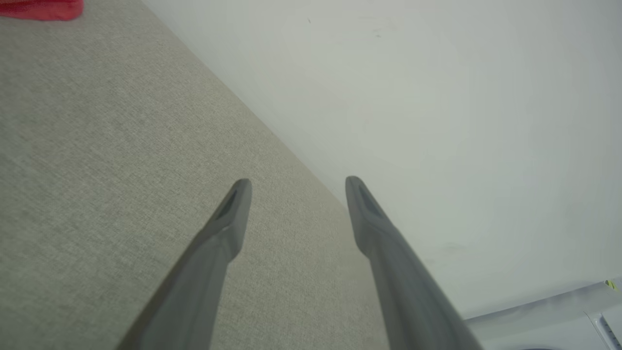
The spot at (320, 310) is how far from the camera?
=> 27.4 cm
Which has the lower depth value, the spot at (296, 39) or the spot at (212, 191)?
=> the spot at (212, 191)
Check if the spot at (117, 164) is closer to camera than the spot at (361, 46).
=> yes
How far from the camera would you say the spot at (205, 119) is?
=> 29.6 cm
From this vantage point, how far off is the spot at (197, 139)?
=> 26.6 cm
